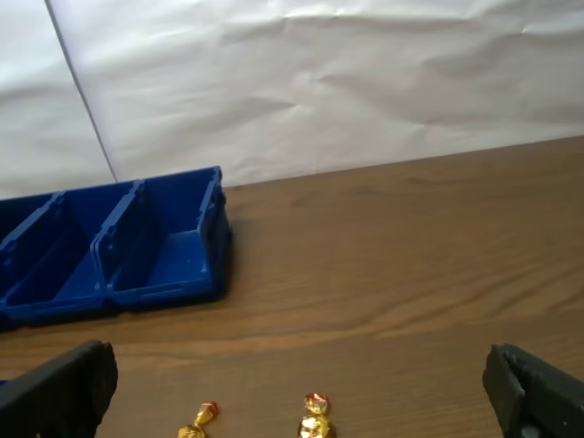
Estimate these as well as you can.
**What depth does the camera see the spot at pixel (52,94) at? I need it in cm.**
~54.5 cm

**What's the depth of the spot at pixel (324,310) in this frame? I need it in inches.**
~14.0 in

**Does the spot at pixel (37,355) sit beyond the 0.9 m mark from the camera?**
no

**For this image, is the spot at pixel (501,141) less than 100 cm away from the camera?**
yes

